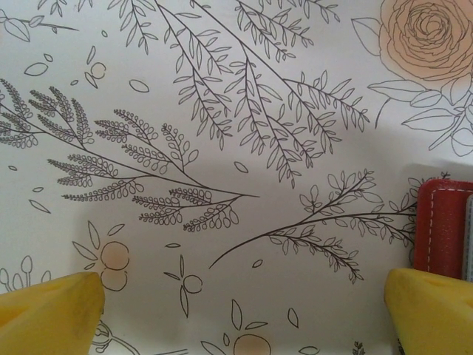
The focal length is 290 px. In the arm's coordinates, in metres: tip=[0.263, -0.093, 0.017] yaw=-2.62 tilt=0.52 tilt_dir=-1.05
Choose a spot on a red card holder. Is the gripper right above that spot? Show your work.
Red card holder: pixel (442, 197)
Where the gripper would land: (244, 278)
Error right in the image: about 0.062 m
Error up in the image: about 0.026 m
Image right, in the arm's axes = (cos(yaw), sin(yaw)) = (cos(-2.62), sin(-2.62)) = (-0.867, -0.498)
Image up, in the arm's axes = (-sin(yaw), cos(yaw)) = (0.498, -0.867)
Move = error right * image right + error up * image up = 0.062 * (-0.867, -0.498) + 0.026 * (0.498, -0.867) = (-0.041, -0.053) m
Target = tip + move = (0.263, -0.093) + (-0.041, -0.053) = (0.222, -0.146) m
Length of the move = sqrt((-0.041)^2 + (-0.053)^2) = 0.067 m
Lined up (within 0.02 m)? 0.067 >= 0.02, so no
